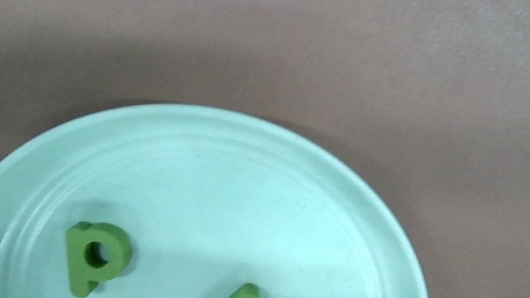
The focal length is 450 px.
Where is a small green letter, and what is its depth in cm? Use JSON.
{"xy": [98, 249], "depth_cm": 19.3}
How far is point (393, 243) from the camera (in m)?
0.182
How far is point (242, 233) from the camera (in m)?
0.193
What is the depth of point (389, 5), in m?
0.174
